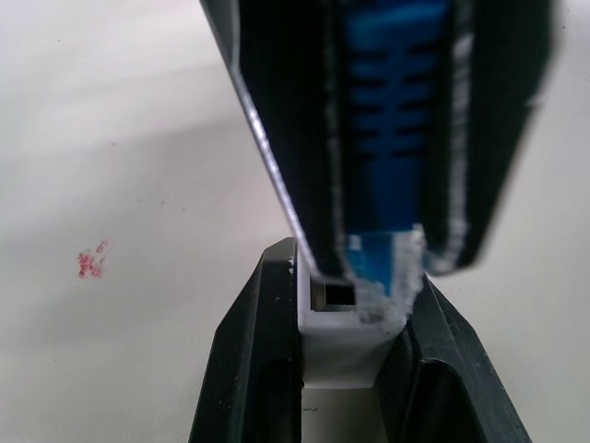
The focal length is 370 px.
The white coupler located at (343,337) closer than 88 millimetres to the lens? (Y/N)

Y

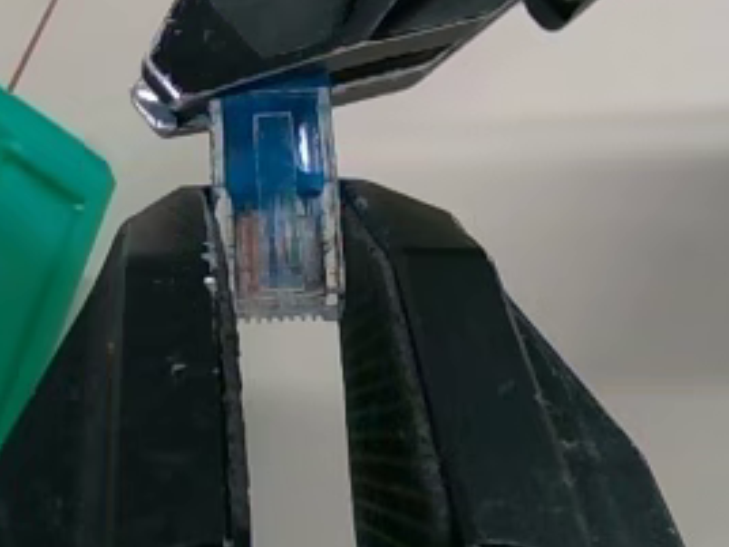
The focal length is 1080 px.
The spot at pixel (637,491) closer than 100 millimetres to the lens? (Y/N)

Y

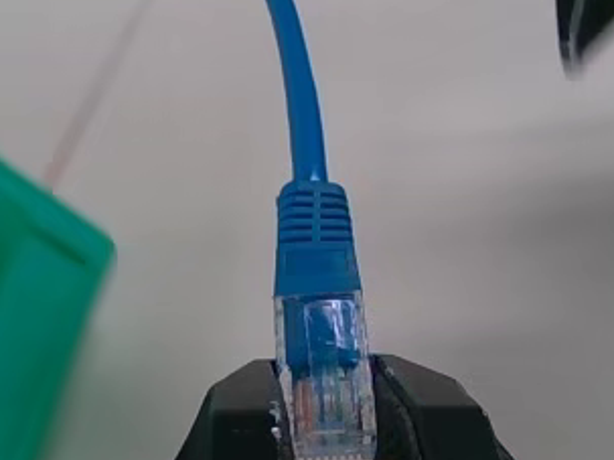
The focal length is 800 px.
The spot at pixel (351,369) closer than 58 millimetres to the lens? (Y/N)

N

